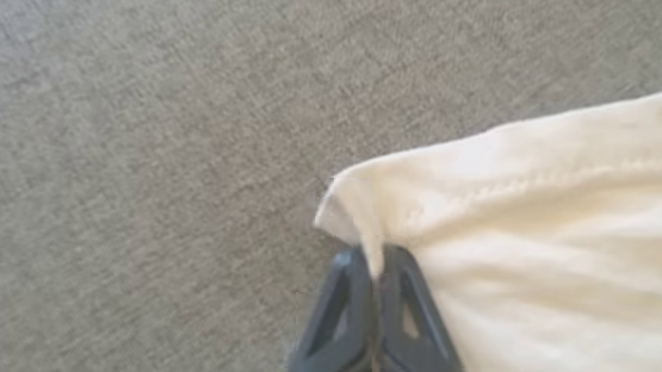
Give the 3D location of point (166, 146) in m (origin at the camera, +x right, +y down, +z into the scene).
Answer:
(-0.028, -0.007, 0.102)

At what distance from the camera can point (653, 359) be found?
0.298 ft

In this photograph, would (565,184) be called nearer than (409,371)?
No

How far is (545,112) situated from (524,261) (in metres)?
0.028

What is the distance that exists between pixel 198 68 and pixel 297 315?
0.155ft

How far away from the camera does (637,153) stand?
0.100 meters

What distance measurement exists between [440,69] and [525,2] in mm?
23

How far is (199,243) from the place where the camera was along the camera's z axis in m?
0.097

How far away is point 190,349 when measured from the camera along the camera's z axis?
92 mm

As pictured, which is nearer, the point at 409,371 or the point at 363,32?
the point at 409,371

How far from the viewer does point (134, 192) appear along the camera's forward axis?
100 mm

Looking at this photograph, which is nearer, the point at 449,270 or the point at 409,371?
the point at 409,371

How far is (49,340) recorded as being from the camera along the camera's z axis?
0.303ft

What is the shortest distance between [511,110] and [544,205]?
0.018 meters

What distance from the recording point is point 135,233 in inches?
3.84

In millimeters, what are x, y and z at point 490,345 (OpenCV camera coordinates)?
(26, 26, 93)

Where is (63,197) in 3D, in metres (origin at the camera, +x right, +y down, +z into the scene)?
(-0.044, 0.002, 0.099)

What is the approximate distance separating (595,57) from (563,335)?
52 mm

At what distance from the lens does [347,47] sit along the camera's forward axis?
108 mm

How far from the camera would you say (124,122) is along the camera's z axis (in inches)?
4.08

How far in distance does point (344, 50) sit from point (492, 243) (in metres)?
0.044
